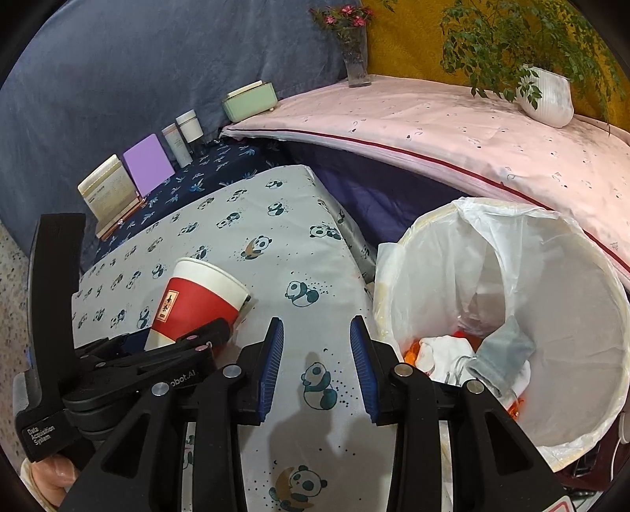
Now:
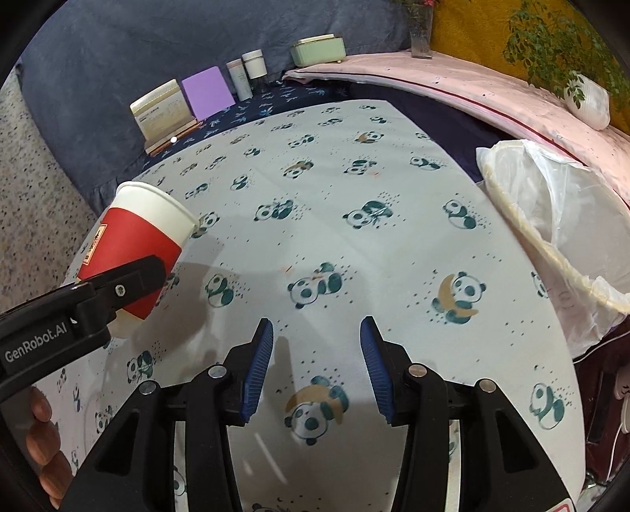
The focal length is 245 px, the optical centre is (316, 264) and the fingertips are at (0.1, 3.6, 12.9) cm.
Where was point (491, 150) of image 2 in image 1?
[399, 243]
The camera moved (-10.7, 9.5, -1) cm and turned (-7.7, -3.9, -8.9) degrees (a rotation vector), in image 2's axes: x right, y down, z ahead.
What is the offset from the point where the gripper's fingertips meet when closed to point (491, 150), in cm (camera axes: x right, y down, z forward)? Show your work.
Same point in image 1: (399, 243)
Lens distortion: too large to triangulate
Estimated depth: about 19.5 cm
Right of the camera: about 19.2 cm
Down from the camera: about -12.6 cm
Offset = (right, down, depth) - fingertips = (19.2, -12.6, 19.5) - (0.1, 3.6, 12.9) = (19.1, -16.2, 6.6) cm
Between the fingers? no
